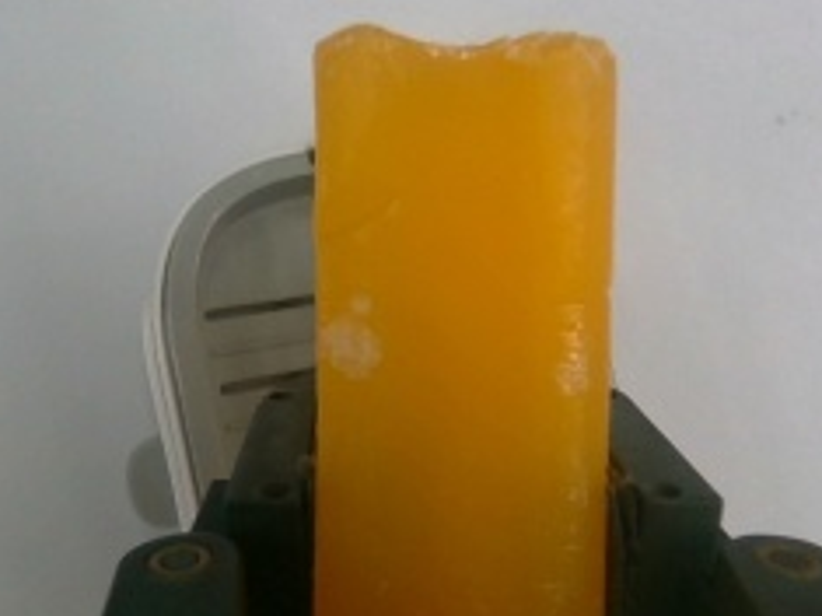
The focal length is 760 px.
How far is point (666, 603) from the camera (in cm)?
7.6
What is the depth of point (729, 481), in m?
0.217
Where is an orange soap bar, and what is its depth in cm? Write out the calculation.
Location: (463, 131)
Edge pixels: (320, 421), (606, 421)
Apparent size = 606 - 320 = 286 px
Real size ~ 2.9 cm
Distance from the camera = focal length * real size / apparent size = 760 * 2.9 / 286 = 7.7 cm
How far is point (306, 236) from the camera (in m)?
0.164
